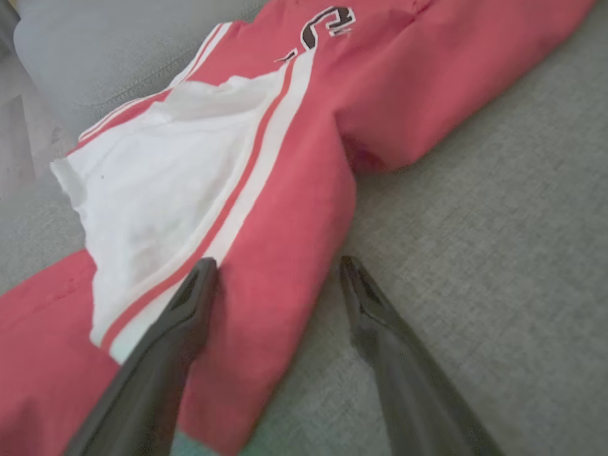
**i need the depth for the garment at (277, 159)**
4.6 inches.

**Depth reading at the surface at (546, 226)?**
3.9 inches.

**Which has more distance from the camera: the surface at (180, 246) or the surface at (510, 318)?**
The surface at (180, 246).

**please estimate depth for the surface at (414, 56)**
5.0 inches.

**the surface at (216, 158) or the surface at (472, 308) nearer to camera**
The surface at (472, 308).

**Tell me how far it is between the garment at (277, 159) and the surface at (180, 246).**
1.9 inches.

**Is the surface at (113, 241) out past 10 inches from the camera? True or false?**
False.

